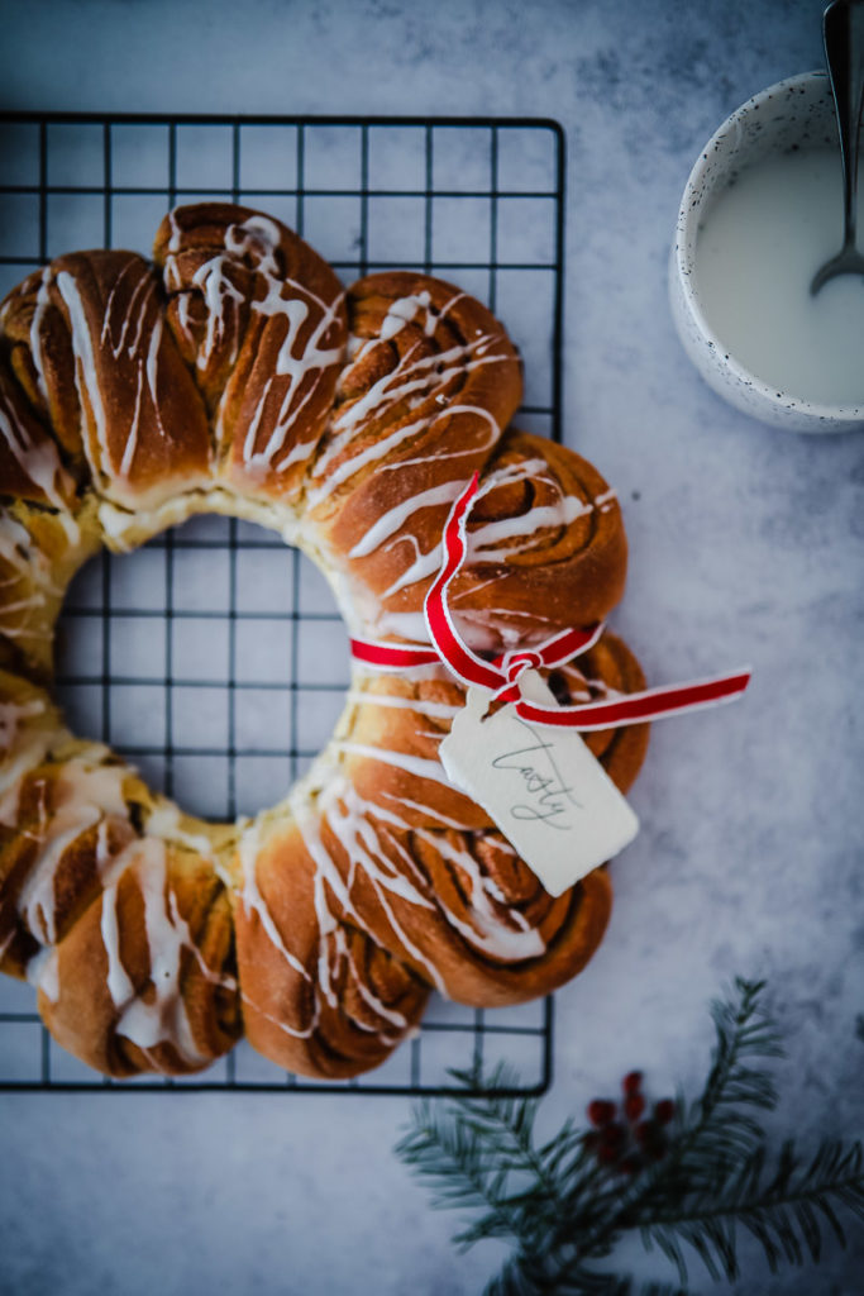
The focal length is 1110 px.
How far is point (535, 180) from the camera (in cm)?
37.3
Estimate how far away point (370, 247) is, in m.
0.37
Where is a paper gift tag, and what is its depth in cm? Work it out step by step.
Location: (539, 786)
Opposite edges: (467, 700), (604, 861)
Span in pixels = √((604 − 467)² + (861 − 700)²) = 211 px
Actual span ≈ 6.0 cm
Distance from the camera = focal length × actual span / span in pixels = 1110 × 6.0 / 211 = 31.6 cm
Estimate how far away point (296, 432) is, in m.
0.33
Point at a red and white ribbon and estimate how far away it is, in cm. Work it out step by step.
Location: (530, 656)
Opposite edges: (352, 641), (733, 699)
Span in pixels = √((733 − 352)² + (699 − 641)²) = 385 px
Actual span ≈ 11.3 cm
Distance from the camera = focal length × actual span / span in pixels = 1110 × 11.3 / 385 = 32.6 cm
